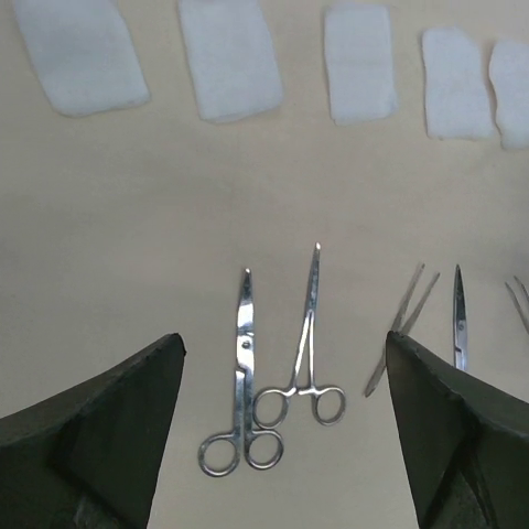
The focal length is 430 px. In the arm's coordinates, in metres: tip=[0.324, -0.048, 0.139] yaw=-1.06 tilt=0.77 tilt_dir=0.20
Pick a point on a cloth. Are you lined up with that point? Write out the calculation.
Cloth: at (77, 39)
Spot straight below the gripper: (235, 285)
Gap right in the image ≈ -0.082 m
Gap up in the image ≈ 0.134 m
Image right, in the arm's axes = (cos(yaw), sin(yaw)) = (cos(-1.06), sin(-1.06)) = (0.489, -0.872)
Image up, in the arm's axes = (-sin(yaw), cos(yaw)) = (0.872, 0.489)
Move = gap right × image right + gap up × image up = -0.082 × (0.489, -0.872) + 0.134 × (0.872, 0.489) = (0.077, 0.137) m
New position = tip + move = (0.324, -0.048) + (0.077, 0.137) = (0.401, 0.089) m
Distance to move = √(0.077² + 0.137²) = 0.157 m
Lined up (within 0.02 m)? 0.157 ≥ 0.02, so no
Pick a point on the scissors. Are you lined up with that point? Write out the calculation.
Scissors: at (244, 432)
Spot straight below the gripper: (235, 285)
Gap right in the image ≈ 0.004 m
Gap up in the image ≈ -0.097 m
Image right, in the arm's axes = (cos(yaw), sin(yaw)) = (cos(-1.06), sin(-1.06)) = (0.489, -0.872)
Image up, in the arm's axes = (-sin(yaw), cos(yaw)) = (0.872, 0.489)
Move = gap right × image right + gap up × image up = 0.004 × (0.489, -0.872) + (-0.097) × (0.872, 0.489) = (-0.083, -0.051) m
New position = tip + move = (0.324, -0.048) + (-0.083, -0.051) = (0.241, -0.099) m
Distance to move = √((-0.083)² + (-0.051)²) = 0.097 m
Lined up (within 0.02 m)? 0.097 ≥ 0.02, so no
